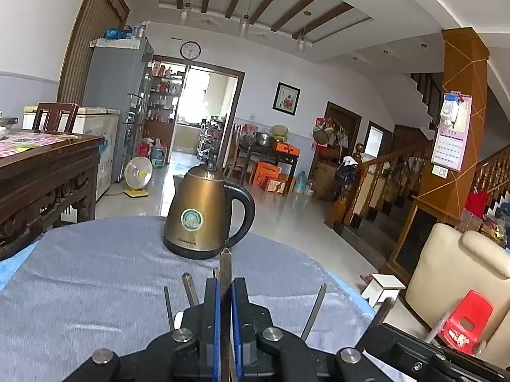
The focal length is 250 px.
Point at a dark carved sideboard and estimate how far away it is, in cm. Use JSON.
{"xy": [36, 191], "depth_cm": 49.6}
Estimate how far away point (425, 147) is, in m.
2.895
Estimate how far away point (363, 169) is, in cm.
288.2
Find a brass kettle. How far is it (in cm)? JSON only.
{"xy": [197, 228], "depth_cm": 58.7}
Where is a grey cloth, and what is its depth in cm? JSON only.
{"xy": [89, 290], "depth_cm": 41.3}
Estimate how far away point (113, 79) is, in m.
2.413
